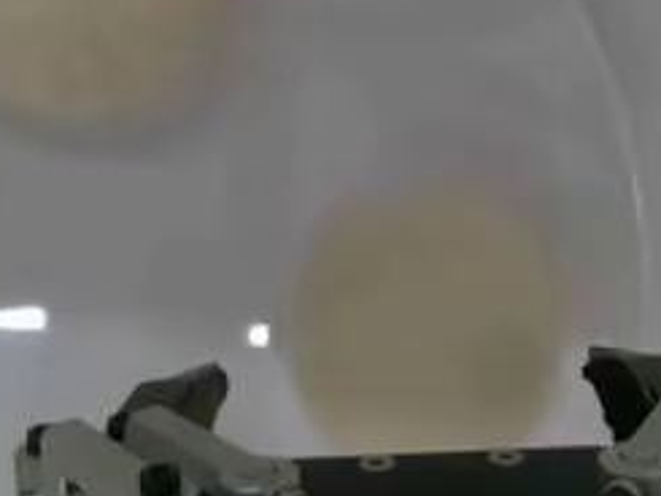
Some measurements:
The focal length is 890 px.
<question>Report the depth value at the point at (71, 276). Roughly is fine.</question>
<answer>Maybe 249 millimetres.</answer>
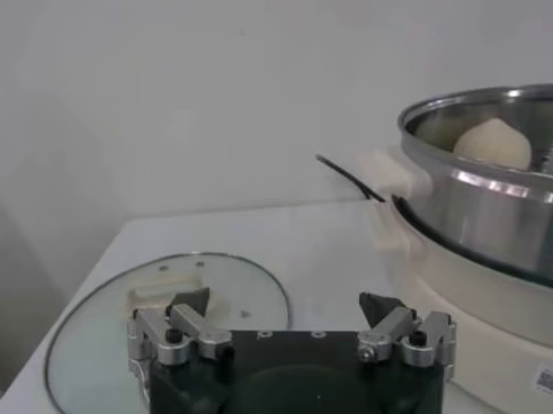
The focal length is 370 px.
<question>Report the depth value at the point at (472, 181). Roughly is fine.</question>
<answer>Maybe 247 millimetres.</answer>
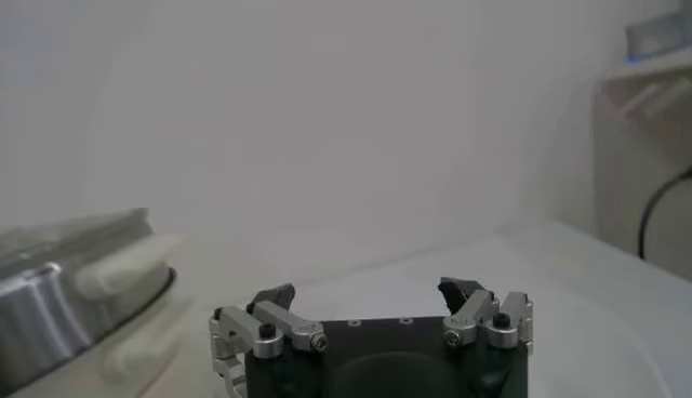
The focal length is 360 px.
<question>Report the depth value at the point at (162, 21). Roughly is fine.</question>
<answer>Maybe 534 millimetres.</answer>
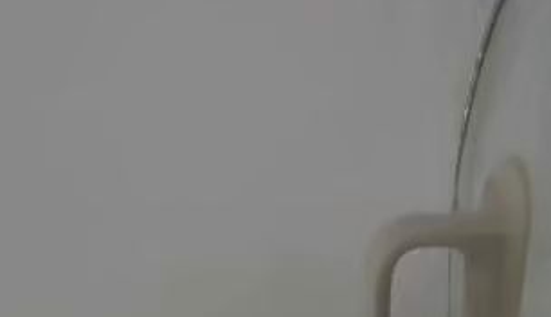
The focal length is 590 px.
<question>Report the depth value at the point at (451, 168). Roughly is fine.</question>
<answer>Maybe 454 millimetres.</answer>
